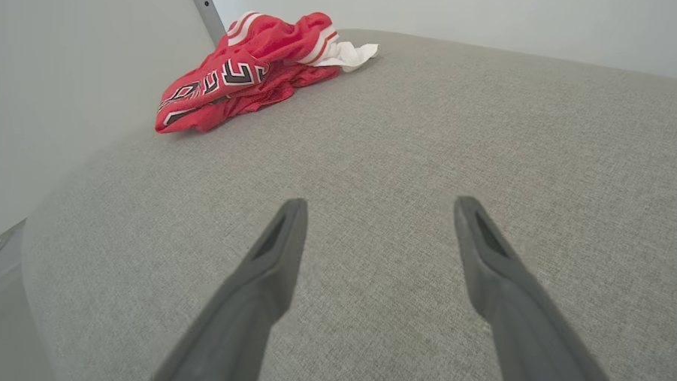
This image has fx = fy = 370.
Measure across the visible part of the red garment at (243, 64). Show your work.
Real size: about 21.4 cm
Edge pixels: (162, 97), (334, 29)
Size in pixels = sqrt((334 - 162)^2 + (97 - 29)^2) = 185 px
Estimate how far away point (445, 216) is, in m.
0.22
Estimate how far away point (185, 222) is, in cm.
27.8
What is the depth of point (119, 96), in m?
0.89
